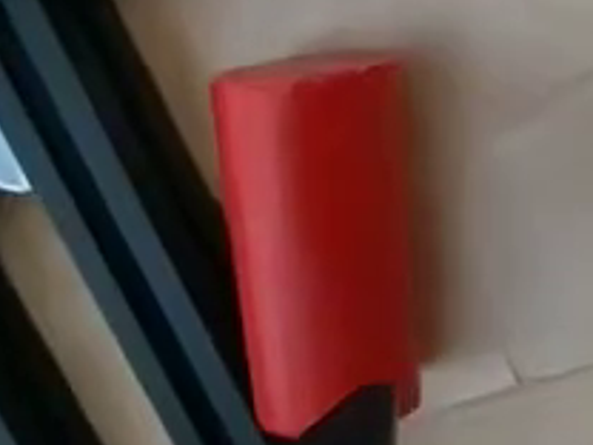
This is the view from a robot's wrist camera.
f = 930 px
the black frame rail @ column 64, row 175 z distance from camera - 16.6 cm
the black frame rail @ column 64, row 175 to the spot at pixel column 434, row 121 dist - 6.5 cm
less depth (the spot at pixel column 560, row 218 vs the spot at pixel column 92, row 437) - the spot at pixel column 560, row 218
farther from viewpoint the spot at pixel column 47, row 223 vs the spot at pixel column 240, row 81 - the spot at pixel column 47, row 223
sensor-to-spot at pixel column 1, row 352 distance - 19.6 cm
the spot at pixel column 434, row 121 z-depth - 15.6 cm
